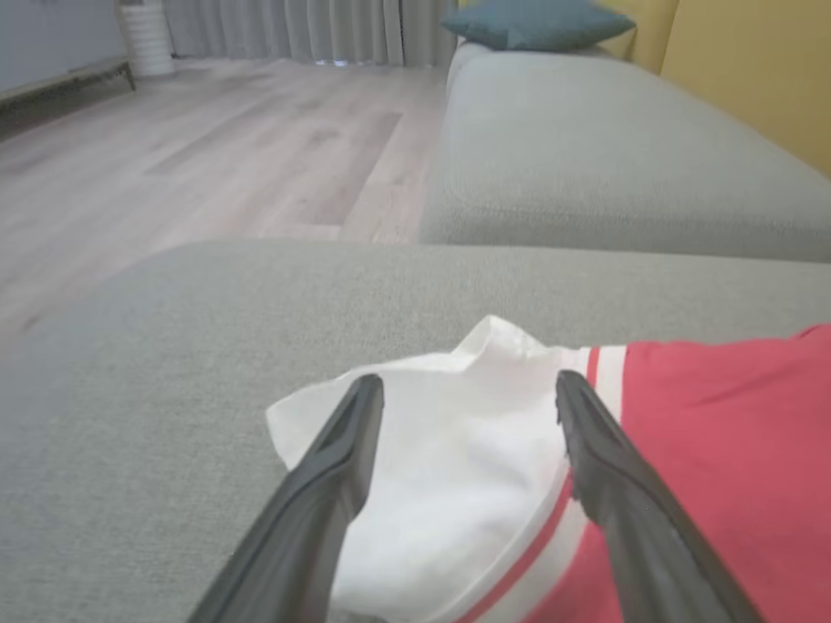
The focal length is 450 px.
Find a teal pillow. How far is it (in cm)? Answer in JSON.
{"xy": [554, 25], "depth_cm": 132.7}
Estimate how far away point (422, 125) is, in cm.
193.8
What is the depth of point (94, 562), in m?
0.150
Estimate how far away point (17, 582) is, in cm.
14.4
